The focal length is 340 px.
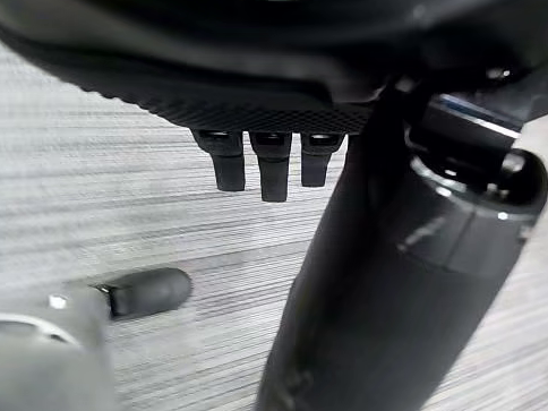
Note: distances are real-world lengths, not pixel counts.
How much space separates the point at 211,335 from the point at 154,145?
315mm

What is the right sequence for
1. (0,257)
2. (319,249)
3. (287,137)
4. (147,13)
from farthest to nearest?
(0,257) → (287,137) → (319,249) → (147,13)

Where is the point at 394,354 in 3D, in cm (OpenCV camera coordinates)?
(2.6, 3.1, 7.2)

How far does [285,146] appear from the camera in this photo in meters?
0.134

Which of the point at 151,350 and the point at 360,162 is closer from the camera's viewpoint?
the point at 360,162

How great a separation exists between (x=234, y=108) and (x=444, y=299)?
0.058 metres

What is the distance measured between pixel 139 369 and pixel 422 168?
0.590 meters

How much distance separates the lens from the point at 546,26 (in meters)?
0.043

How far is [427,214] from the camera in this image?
58mm

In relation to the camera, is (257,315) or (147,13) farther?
(257,315)

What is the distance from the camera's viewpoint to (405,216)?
0.197 ft

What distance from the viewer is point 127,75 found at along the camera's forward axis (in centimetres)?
6.5

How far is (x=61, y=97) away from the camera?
55.1cm

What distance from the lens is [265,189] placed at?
0.188 meters

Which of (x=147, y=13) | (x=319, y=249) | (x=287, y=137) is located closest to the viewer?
(x=147, y=13)

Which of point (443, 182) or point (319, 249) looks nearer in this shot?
point (443, 182)

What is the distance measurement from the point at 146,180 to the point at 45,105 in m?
0.175

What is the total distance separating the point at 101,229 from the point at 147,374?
0.226 m

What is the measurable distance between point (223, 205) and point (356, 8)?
554mm

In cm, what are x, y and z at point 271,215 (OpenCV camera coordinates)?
(-0.4, 1.7, 61.2)

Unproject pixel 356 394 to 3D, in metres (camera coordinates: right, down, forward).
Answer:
(0.019, 0.043, 0.079)

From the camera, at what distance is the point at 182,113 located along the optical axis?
0.083 meters

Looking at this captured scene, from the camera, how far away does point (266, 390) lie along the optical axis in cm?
10.1
